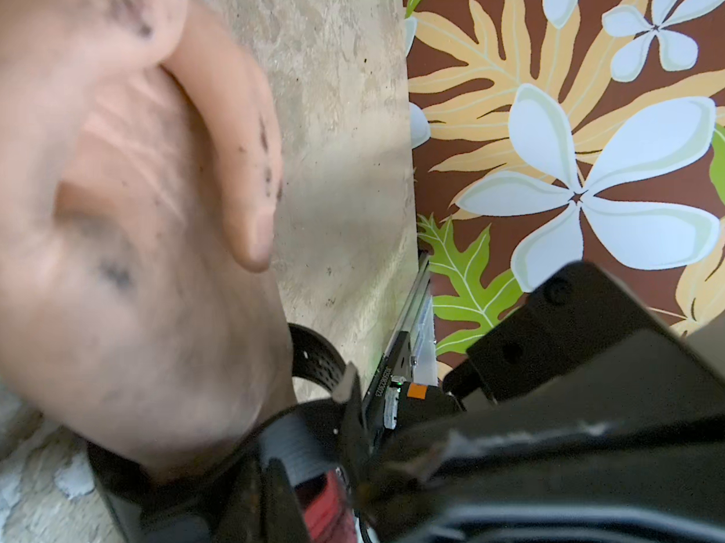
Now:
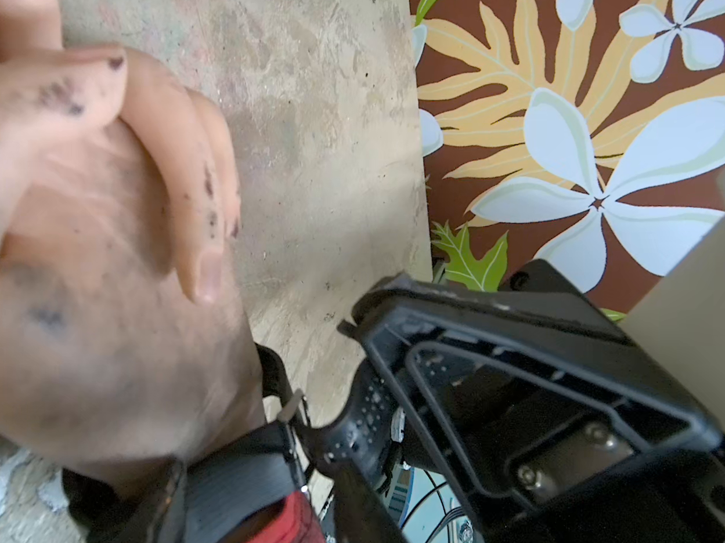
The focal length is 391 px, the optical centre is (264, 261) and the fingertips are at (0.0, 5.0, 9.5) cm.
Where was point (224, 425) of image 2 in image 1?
[264, 402]
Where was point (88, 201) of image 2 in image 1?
[132, 152]
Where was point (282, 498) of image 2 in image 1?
[322, 475]
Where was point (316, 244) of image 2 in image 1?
[319, 228]
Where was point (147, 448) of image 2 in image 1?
[201, 427]
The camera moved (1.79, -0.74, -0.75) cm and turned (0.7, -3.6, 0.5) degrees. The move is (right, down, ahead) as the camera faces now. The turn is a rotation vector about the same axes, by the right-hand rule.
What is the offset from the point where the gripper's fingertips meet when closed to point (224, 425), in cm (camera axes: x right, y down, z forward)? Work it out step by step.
Match in image 1: (264, 402)
Lens distortion: small
Corrected for the turn = (264, 402) rotated by (-0.7, 3.6, -0.5) degrees = (290, 408)
Parallax in x = 290 - 224 = 66 px
Pixels from centre = 290 - 264 = 26 px
Depth = (focal length * move right - pixels from centre * move ahead) / parallax = (391 * 1.79 - 26 * (-0.75)) / 66 = (699.89 - (-19.5)) / 66 = 719.39 / 66 = 10.9 cm
Right of the camera ≈ -1.1 cm
Down from the camera ≈ 4.3 cm
From the fingertips = (right, down, depth) - fingertips = (-1.1, 4.3, 10.9) - (0.0, 5.0, 9.5) = (-1.1, -0.7, 1.4) cm
Between the fingers? no
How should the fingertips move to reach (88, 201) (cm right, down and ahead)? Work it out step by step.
Match in image 1: (132, 152)
Lens distortion: small
Corrected for the turn = (132, 152) rotated by (-0.7, 3.6, -0.5) degrees = (158, 160)
Parallax in x = 158 - 88 = 70 px
Pixels from centre = 158 - 264 = -106 px
Depth = (focal length * move right - pixels from centre * move ahead) / parallax = (391 * 1.79 - (-106) * (-0.75)) / 70 = (699.89 - 79.5) / 70 = 620.39 / 70 = 8.9 cm
Right of the camera = (x - centre x) * depth / focal length = (88 - 264) * 8.9 / 391 = -4.0 cm
Down from the camera = (y - centre y) * depth / focal length = (201 - 261) * 8.9 / 391 = -1.4 cm
From the fingertips = (right, down, depth) - fingertips = (-4.0, -1.4, 8.9) - (0.0, 5.0, 9.5) = (-4.0, -6.4, -0.6) cm
Between the fingers? no
